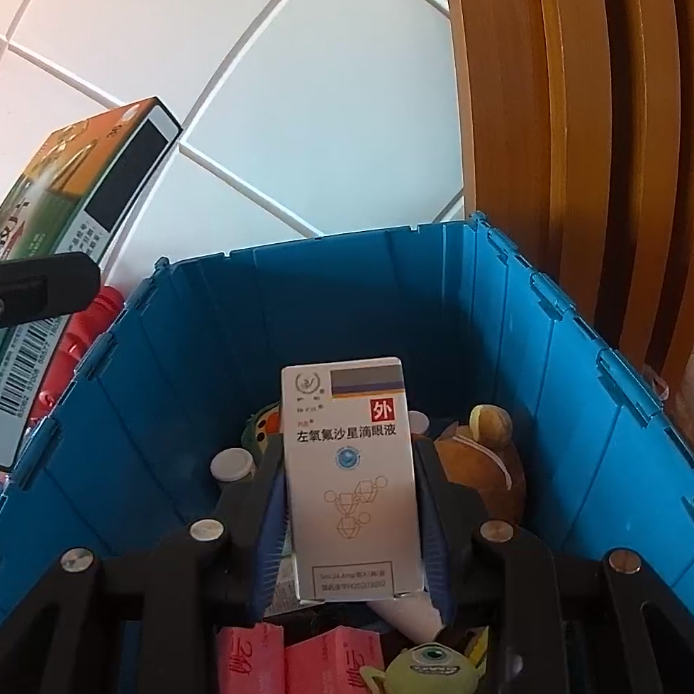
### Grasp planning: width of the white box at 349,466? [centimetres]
Approximately 3.1 cm.

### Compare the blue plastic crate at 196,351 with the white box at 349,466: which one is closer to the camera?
The white box is nearer.

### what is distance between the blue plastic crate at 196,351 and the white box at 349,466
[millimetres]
Roughly 468 mm.

